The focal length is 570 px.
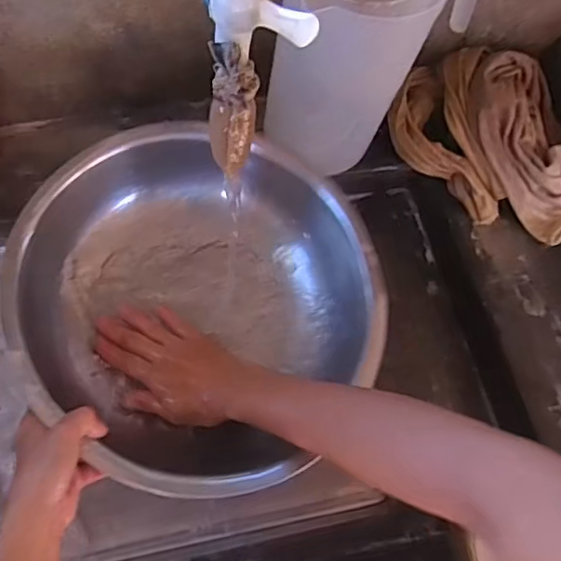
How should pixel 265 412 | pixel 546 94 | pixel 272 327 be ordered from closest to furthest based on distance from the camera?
pixel 265 412, pixel 272 327, pixel 546 94

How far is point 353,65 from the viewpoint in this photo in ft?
1.980

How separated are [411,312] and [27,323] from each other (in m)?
0.467

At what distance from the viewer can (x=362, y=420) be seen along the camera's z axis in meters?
0.429

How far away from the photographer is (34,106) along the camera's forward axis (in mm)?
677

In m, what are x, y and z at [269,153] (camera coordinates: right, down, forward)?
(-0.013, -0.125, 0.563)

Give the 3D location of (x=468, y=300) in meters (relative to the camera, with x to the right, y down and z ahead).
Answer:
(0.219, 0.021, 0.725)

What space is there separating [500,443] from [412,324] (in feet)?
1.238

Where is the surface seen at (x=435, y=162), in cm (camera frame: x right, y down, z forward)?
(18.3, -14.4, 71.8)

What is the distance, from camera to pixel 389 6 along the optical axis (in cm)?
49.5

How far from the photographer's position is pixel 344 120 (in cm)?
66.3

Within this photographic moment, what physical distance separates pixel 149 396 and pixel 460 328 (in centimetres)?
41.2

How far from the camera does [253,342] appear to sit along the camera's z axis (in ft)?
1.925

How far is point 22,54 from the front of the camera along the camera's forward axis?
23.60 inches

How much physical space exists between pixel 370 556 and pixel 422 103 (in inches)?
21.01

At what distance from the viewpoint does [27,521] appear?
0.374 meters

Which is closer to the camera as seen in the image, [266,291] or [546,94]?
[266,291]

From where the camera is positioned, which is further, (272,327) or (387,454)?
(272,327)

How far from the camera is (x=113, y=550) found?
1.971 feet

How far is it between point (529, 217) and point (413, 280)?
153mm

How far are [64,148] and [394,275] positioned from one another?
449 millimetres

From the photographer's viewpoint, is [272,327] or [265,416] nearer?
[265,416]

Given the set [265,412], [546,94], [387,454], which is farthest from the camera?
[546,94]
